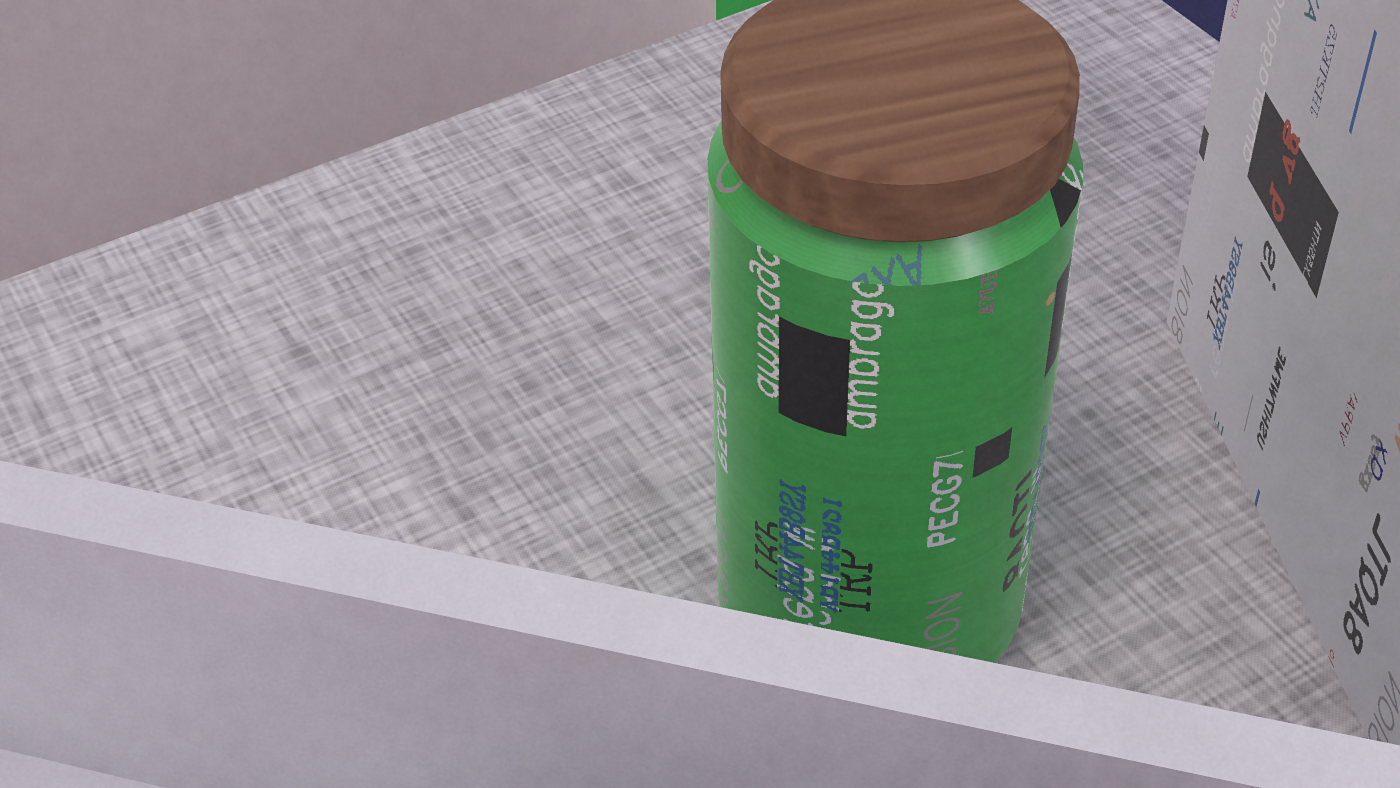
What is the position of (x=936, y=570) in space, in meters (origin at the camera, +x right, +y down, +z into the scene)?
(0.043, 0.032, 0.366)

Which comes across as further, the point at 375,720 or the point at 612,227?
the point at 612,227

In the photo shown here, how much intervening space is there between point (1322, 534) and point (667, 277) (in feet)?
0.554

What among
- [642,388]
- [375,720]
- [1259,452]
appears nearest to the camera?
[375,720]

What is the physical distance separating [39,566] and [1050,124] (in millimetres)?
183

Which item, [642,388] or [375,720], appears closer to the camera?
[375,720]

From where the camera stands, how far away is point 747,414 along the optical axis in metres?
0.354

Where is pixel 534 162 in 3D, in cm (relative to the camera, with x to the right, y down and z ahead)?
(-4.3, -6.0, 52.5)

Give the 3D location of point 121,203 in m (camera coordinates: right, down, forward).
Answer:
(-0.214, -0.071, 0.753)

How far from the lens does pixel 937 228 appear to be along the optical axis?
31.1cm

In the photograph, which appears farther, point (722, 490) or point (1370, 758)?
point (722, 490)

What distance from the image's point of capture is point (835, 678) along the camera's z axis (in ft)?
1.025

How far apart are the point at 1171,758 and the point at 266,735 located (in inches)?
6.30

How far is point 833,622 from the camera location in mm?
377

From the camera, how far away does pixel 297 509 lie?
0.441 meters

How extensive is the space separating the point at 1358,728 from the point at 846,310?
0.149 meters

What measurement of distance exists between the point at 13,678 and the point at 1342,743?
23.3 cm

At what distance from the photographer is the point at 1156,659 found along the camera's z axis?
0.407 meters

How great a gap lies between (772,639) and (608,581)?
111 millimetres

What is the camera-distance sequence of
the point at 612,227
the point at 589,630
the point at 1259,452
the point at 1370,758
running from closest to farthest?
the point at 1370,758, the point at 589,630, the point at 1259,452, the point at 612,227

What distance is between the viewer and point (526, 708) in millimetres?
335

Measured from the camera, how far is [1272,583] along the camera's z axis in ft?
1.379

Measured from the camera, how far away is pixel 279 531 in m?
0.336
